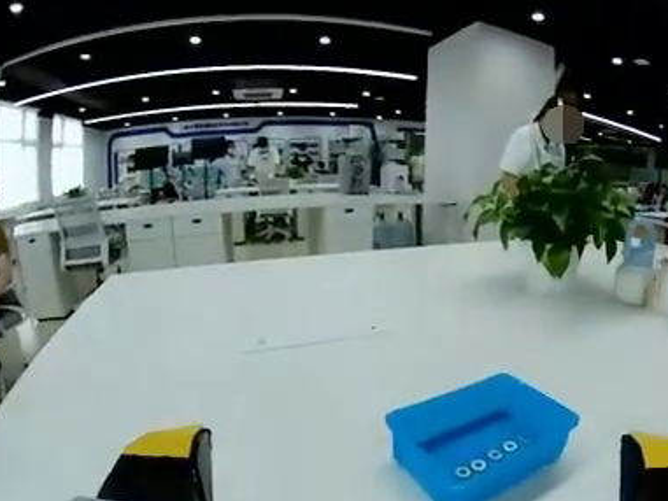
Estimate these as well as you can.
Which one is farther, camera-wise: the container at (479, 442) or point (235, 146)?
Of the container at (479, 442) and point (235, 146), the one with the larger depth is point (235, 146).

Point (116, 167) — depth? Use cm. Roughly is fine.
The z-distance from the camera to point (116, 167) is 572 centimetres.

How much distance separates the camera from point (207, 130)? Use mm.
Seen from the camera, point (207, 130) lies at a depth of 5648 millimetres.

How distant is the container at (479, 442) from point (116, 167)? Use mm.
In the real scene, point (116, 167) and the container at (479, 442) are separated by 6997 millimetres, point to point.

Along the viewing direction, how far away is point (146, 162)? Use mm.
From the lens, point (146, 162) is about 4555 millimetres away.

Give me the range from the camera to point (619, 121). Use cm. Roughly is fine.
Point (619, 121) sits 370 centimetres from the camera.

